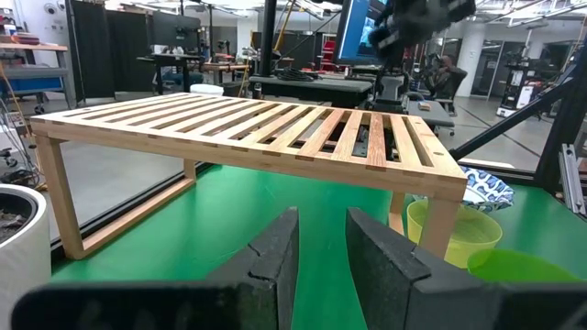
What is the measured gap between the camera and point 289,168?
0.757 feet

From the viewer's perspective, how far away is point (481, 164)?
723 mm

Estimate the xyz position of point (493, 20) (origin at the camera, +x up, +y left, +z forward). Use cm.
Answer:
(197.2, -264.2, 392.2)

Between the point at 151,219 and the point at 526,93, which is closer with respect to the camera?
the point at 151,219

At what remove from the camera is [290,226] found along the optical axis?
0.087m

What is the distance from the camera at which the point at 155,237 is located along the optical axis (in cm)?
39.3

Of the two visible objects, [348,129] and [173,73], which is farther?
[173,73]

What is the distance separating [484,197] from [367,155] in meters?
0.337

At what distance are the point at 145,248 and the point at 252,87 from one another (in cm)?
98.9

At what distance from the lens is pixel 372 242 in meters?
0.077

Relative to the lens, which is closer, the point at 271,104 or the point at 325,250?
the point at 325,250

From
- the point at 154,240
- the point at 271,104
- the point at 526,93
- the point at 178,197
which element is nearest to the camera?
the point at 154,240

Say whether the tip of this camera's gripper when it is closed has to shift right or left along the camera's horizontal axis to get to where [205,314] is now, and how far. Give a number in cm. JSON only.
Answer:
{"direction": "left", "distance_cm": 2.1}

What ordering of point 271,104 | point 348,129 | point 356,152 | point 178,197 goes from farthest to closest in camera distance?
point 178,197 → point 271,104 → point 348,129 → point 356,152

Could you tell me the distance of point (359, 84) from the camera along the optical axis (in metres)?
1.188

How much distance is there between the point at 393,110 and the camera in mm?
666

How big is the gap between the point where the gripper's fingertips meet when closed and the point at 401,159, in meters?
0.145

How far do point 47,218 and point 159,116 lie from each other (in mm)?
159

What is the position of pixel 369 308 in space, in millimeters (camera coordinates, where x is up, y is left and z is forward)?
(-39, -20, 82)

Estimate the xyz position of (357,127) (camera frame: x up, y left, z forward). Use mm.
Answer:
(44, -67, 326)

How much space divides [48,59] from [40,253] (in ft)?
18.101

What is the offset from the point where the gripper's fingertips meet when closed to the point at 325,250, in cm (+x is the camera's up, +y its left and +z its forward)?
(-8.9, -2.8, 28.0)

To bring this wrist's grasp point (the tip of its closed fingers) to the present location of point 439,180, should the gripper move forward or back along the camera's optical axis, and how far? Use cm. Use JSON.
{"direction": "forward", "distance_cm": 9.6}

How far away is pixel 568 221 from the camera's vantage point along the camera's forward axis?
20.25 inches

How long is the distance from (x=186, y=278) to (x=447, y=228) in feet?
0.879

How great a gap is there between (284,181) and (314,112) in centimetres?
23.0

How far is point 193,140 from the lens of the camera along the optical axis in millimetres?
245
